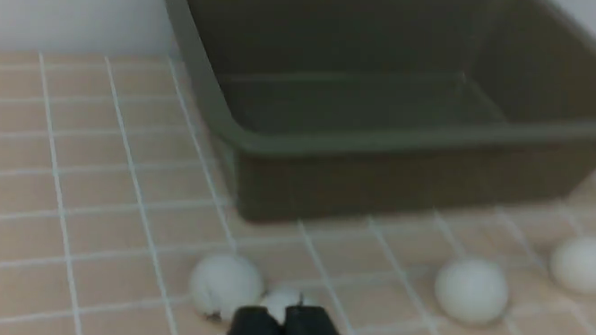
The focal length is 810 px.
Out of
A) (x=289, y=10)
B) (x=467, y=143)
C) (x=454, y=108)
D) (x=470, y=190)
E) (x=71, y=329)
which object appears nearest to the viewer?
(x=71, y=329)

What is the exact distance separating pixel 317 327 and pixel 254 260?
37.2 centimetres

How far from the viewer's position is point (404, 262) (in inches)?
19.60

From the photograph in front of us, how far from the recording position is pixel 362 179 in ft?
1.567

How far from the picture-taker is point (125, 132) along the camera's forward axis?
21.66 inches

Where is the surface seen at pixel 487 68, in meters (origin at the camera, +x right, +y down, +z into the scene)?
(0.155, -0.081, 0.672)

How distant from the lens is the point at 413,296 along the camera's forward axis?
47.7cm

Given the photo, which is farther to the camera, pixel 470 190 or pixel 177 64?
pixel 177 64

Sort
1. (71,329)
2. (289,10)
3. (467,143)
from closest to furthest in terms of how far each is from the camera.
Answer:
(71,329) < (467,143) < (289,10)

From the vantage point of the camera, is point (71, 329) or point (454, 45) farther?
point (454, 45)

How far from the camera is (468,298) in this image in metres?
0.442

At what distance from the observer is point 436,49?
67.5 cm

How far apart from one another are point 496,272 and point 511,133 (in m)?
0.081

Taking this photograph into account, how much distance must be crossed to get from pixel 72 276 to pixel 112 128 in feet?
0.456

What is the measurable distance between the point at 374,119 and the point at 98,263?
0.830 feet

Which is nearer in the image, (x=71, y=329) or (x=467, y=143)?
(x=71, y=329)

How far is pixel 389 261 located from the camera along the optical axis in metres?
0.495

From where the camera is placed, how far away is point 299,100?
615 mm

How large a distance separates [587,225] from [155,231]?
294 millimetres

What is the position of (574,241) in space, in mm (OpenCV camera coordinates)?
(165, 44, 493)

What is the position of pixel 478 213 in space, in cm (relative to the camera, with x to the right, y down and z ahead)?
(12.1, 3.1, 55.0)

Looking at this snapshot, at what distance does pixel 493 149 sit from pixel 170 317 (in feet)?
0.697

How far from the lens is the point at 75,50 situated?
62.3 centimetres
